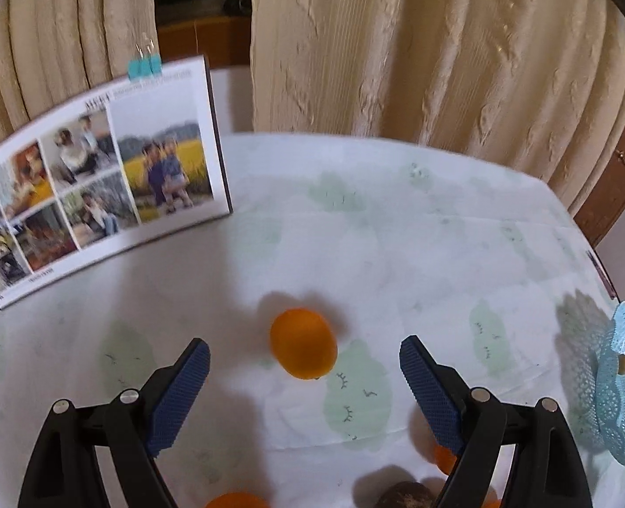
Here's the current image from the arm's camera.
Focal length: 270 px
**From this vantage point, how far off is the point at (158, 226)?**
20.5 cm

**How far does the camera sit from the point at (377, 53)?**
34.0 cm

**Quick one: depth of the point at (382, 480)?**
11.5 cm

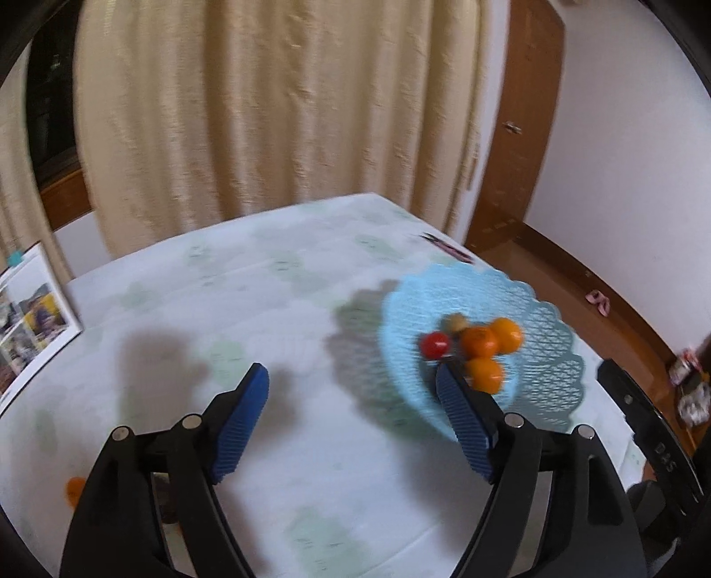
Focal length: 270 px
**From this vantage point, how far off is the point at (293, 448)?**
18.9 cm

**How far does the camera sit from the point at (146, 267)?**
32.8 cm

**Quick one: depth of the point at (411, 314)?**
27.1 cm

